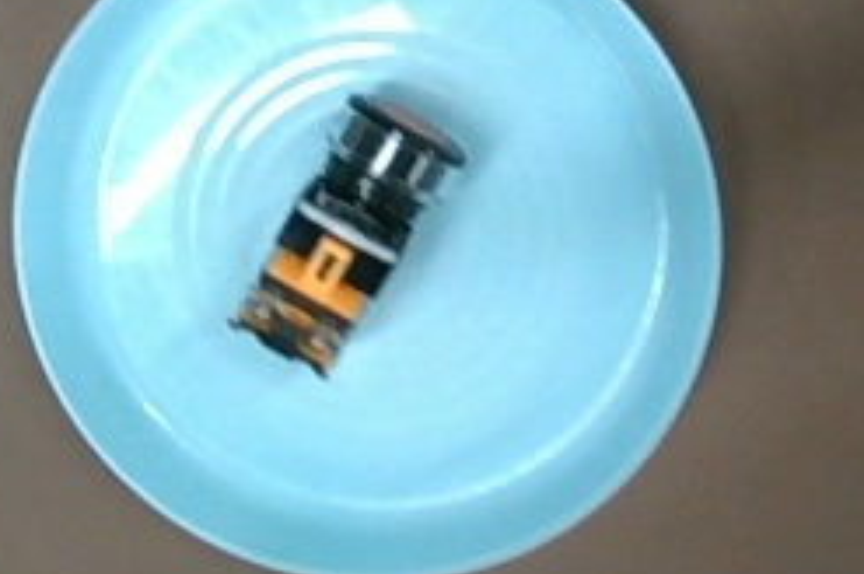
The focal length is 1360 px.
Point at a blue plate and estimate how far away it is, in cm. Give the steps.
Pixel: (529, 355)
Edge pixels: (15, 234), (718, 234)
Span in pixels = 718 - 15 = 703 px
Physical span ≈ 18.4 cm
Distance = focal length · physical span / span in pixels = 1360 · 18.4 / 703 = 35.6 cm
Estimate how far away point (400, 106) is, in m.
0.36
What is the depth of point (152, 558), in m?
0.39
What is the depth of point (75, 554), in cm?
38.7
